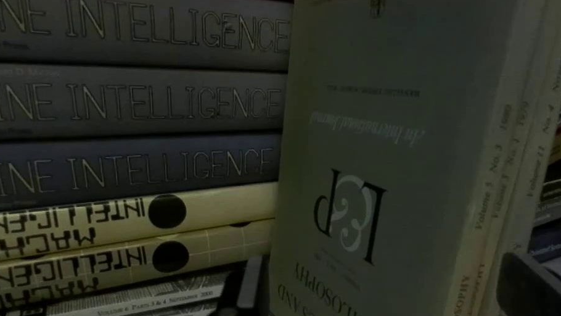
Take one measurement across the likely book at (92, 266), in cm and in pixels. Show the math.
Actual span ≈ 2.8 cm
Endpoints: (89, 248), (96, 290)
Span in the image = sqrt((96 - 89)^2 + (290 - 248)^2) = 43 px
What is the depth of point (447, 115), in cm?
15.9
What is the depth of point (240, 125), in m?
0.277
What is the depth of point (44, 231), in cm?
24.2
